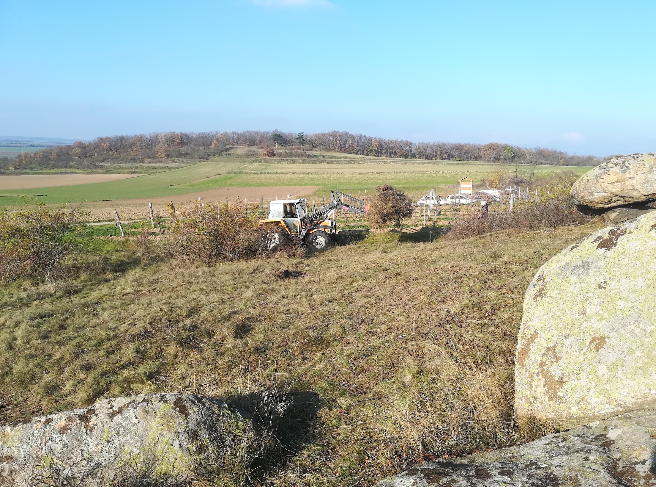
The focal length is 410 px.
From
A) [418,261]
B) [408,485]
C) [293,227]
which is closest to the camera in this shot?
[408,485]

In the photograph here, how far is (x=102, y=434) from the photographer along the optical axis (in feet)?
11.0

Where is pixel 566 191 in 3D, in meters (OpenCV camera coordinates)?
(9.98, -2.17, 17.22)

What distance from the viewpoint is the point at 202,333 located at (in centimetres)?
757

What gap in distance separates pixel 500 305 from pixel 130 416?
17.9 ft

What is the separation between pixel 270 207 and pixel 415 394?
15009 millimetres

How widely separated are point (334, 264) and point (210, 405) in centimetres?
1030

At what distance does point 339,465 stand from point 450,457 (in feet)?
3.53

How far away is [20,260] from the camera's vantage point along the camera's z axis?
45.3 feet

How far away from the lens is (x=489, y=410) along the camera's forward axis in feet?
11.7

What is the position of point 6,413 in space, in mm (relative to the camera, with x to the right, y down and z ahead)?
(-4374, 2320, 5613)

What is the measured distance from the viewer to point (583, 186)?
11133 mm

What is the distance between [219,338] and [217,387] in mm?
1974

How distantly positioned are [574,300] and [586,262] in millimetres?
377

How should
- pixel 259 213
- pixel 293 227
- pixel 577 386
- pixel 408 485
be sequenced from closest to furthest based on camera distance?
pixel 408 485
pixel 577 386
pixel 293 227
pixel 259 213

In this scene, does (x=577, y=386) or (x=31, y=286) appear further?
(x=31, y=286)

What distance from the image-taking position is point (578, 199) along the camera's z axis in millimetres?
11414

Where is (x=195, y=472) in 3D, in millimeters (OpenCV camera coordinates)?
(-1047, 1808, 3260)

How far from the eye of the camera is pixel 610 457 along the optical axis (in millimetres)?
2301

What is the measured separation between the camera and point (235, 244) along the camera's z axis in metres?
15.9

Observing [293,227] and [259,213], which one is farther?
[259,213]

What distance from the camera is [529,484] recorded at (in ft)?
7.24

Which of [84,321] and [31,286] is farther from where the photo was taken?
[31,286]
